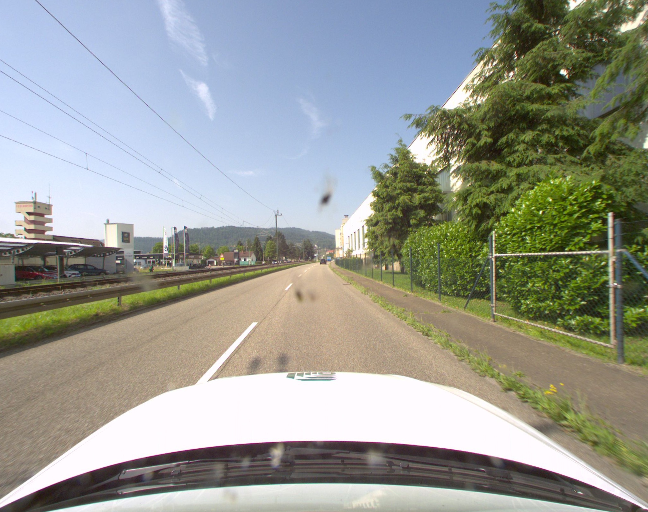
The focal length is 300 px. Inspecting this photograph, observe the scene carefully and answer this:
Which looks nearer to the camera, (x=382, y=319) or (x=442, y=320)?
(x=442, y=320)

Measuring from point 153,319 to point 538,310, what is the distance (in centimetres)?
892

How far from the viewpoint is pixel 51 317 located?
6.49 meters

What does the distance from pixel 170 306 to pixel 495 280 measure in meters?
9.70

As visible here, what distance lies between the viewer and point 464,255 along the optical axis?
31.9ft

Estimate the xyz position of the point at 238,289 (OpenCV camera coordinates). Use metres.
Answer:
(-4.61, 1.74, 15.76)

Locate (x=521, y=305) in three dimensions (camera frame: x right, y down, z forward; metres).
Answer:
(4.35, 1.09, 6.95)

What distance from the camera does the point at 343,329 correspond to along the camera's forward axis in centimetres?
654

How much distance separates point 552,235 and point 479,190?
7.36ft

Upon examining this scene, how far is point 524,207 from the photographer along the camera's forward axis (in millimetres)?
6420

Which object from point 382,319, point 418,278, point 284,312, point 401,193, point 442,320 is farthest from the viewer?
point 401,193

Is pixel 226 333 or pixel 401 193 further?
pixel 401 193

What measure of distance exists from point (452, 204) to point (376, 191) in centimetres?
1115

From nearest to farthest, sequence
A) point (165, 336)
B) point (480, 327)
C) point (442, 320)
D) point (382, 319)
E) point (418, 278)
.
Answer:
1. point (165, 336)
2. point (480, 327)
3. point (442, 320)
4. point (382, 319)
5. point (418, 278)

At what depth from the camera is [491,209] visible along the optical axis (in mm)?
7679

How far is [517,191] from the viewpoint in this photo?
7.12 metres

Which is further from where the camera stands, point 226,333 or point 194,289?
point 194,289

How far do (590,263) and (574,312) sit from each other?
949 millimetres

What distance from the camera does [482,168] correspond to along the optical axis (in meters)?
7.63

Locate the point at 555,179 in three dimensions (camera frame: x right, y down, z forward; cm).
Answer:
(460, -151, 634)

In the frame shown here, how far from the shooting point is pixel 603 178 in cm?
605

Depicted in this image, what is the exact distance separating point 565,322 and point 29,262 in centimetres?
5272

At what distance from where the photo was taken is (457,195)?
805 centimetres
